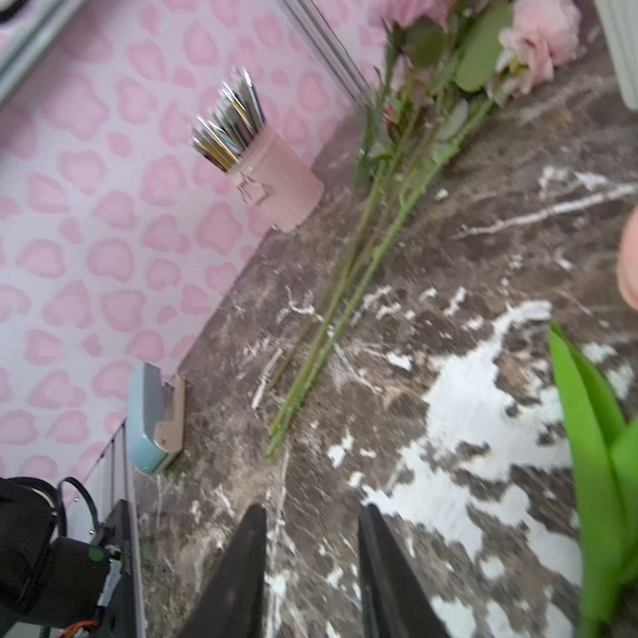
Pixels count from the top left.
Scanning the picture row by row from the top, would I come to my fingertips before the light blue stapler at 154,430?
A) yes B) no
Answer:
B)
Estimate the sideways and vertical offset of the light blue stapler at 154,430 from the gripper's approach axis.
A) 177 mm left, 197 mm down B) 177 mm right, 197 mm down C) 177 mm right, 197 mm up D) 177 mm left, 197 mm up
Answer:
A)
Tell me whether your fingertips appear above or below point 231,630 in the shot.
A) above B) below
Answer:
A)
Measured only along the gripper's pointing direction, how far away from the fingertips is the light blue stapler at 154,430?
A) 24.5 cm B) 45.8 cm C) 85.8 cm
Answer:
A)
